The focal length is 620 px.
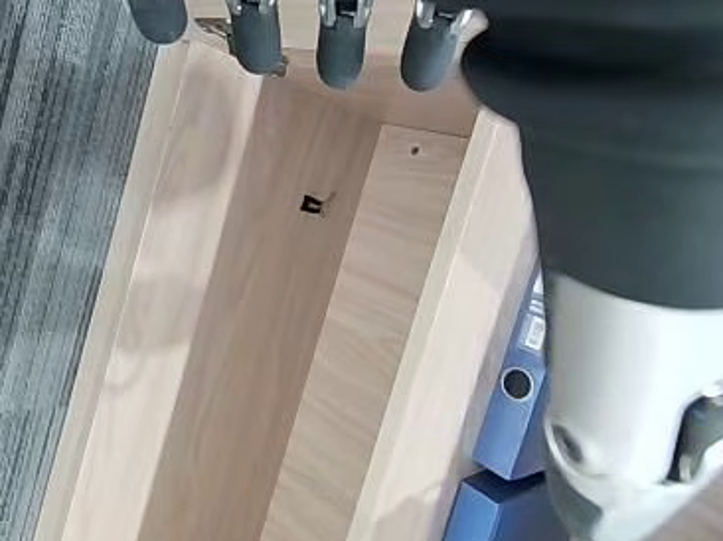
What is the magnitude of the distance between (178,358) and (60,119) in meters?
0.313

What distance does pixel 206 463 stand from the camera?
0.837 meters

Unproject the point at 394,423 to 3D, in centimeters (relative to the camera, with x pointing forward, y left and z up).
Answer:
(44.5, -2.1, -10.7)

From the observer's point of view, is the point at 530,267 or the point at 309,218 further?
the point at 309,218

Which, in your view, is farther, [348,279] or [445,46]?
[348,279]

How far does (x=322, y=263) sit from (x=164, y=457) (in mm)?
336

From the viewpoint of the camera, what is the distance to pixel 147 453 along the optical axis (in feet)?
2.486

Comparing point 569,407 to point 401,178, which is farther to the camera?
point 401,178

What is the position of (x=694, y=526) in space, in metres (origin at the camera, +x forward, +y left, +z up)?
(0.641, -0.311, -0.241)

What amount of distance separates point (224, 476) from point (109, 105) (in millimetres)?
527

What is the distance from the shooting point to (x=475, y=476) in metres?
0.541

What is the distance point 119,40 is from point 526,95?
0.672 metres

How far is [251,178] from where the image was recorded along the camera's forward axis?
74.5 centimetres

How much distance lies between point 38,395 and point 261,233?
32.6cm

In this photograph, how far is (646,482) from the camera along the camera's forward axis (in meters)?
0.089

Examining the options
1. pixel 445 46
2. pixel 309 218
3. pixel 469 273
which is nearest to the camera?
pixel 445 46

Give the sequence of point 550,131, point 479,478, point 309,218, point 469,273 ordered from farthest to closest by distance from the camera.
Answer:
point 309,218 → point 479,478 → point 469,273 → point 550,131

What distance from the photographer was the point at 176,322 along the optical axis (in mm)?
732

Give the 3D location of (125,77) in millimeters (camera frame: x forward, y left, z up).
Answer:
(648, 260, 212)

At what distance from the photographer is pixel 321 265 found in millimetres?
893

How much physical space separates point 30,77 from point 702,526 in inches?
30.71

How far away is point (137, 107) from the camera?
2.188 ft

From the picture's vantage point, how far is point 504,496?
0.531 meters
